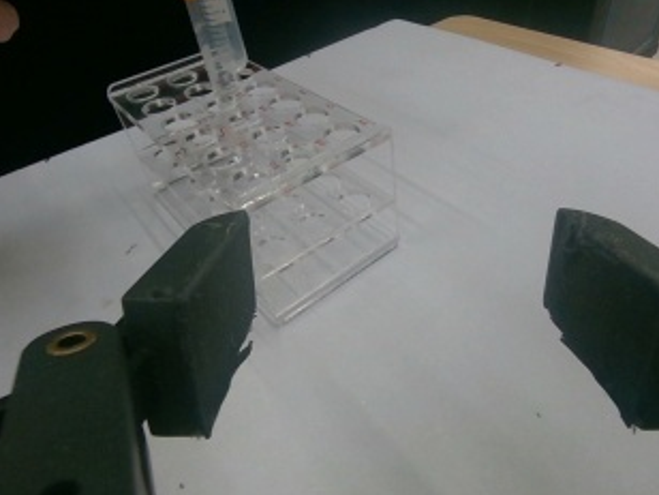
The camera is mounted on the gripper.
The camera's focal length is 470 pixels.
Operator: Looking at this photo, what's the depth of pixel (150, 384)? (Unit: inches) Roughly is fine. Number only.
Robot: 3
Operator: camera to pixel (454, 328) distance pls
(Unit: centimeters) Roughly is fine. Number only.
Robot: 21
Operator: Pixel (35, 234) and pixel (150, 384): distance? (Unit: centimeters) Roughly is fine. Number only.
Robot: 28
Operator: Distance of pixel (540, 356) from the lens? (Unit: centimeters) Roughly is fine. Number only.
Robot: 19
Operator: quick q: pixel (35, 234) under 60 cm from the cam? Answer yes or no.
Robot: yes
